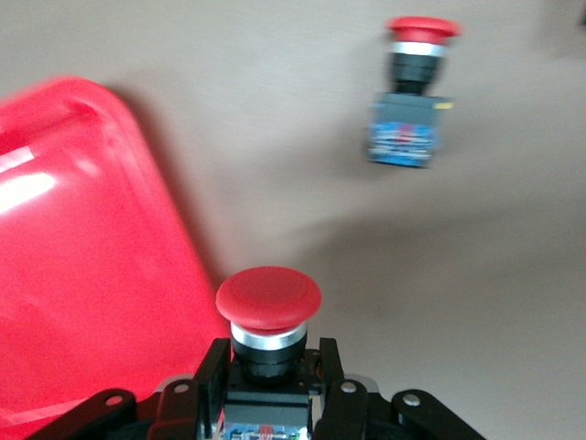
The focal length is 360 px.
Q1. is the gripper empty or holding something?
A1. holding something

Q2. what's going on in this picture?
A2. a black gripper is holding a push button switch above a pale surface, with a similar switch and a shiny tray nearby.

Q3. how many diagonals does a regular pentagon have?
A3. a regular pentagon has five diagonals.

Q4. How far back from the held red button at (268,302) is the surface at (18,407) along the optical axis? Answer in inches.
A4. 7.8 inches

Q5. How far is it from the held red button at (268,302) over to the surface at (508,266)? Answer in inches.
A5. 7.5 inches

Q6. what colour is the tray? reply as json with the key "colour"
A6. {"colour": "red"}

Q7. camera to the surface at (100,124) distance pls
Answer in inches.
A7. 9.2 inches

